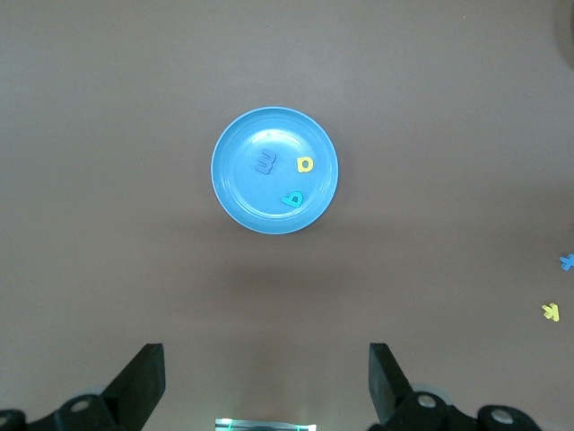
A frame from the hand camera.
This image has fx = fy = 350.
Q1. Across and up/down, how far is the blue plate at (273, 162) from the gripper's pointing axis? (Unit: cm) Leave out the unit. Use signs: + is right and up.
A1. (-1.6, 11.9)

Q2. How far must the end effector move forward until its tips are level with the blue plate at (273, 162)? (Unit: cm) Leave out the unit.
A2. 40.3

